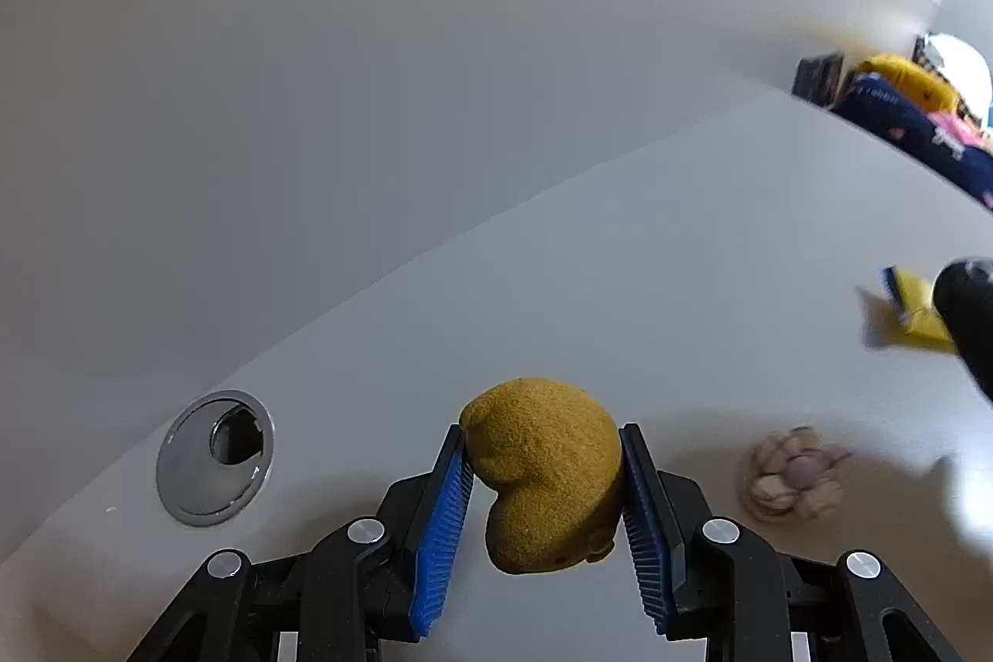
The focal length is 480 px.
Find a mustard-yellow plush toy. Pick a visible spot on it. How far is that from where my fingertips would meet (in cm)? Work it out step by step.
Where the fingertips would meet: at (545, 457), depth ≈ 13.1 cm
Mustard-yellow plush toy: at (544, 475), depth ≈ 9.7 cm
Ahead = object depth − fingertip depth = 9.7 − 13.1 = -3.4 cm
Right of the fingertips ≈ 0.0 cm
Down from the fingertips ≈ -0.5 cm
Distance = √(ahead² + right² + down²) = √((-3.4)² + 0.0² + (-0.5)²) = 3.4 cm
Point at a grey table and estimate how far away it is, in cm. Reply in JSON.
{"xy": [621, 273], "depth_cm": 23.9}
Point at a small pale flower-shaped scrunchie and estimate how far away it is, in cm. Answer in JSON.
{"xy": [792, 484], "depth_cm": 16.3}
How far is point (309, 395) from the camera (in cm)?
18.8
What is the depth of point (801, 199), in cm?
29.6
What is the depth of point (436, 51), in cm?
16.8
